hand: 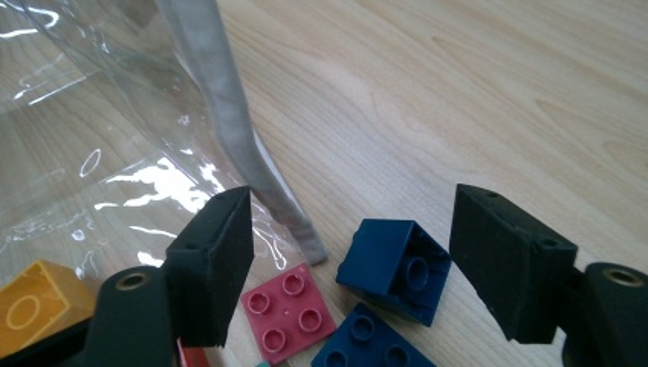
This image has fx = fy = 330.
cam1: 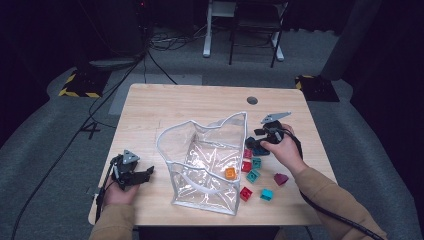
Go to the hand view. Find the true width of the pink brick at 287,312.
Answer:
3.1 cm
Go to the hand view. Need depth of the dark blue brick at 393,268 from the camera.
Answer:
12.1 cm
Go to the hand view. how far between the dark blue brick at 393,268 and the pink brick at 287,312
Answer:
4.9 cm
